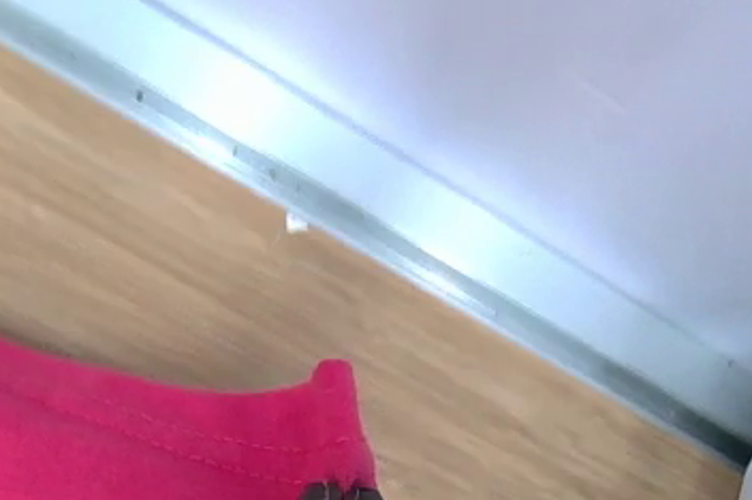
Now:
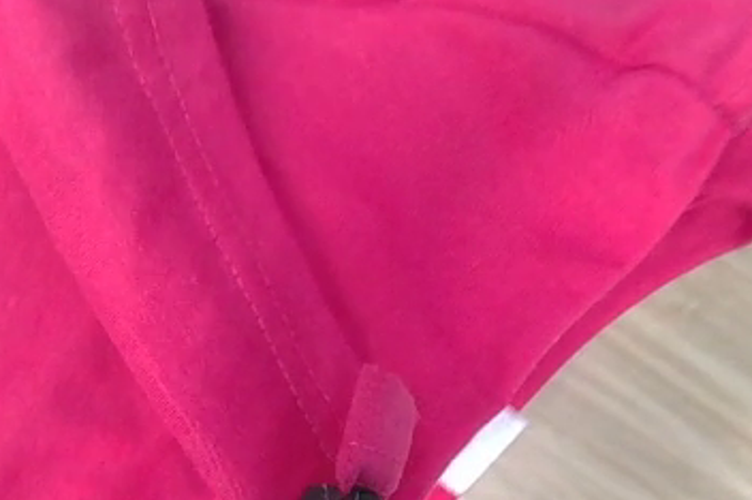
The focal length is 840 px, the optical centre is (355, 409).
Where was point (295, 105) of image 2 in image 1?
out of view
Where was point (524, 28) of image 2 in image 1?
out of view
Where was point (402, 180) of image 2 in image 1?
out of view
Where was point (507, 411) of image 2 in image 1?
out of view
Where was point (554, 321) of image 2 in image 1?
out of view
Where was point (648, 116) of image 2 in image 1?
out of view
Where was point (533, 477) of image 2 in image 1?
out of view
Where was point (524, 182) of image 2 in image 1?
out of view
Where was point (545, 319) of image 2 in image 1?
out of view
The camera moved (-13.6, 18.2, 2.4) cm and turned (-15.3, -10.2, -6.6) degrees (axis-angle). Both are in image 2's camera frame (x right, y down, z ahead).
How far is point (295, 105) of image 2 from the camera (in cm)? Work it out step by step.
Match in image 1: out of view, so can't triangulate
Depth ≈ 20.8 cm
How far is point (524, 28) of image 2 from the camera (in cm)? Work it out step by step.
Match in image 1: out of view, so can't triangulate
Depth ≈ 20.5 cm
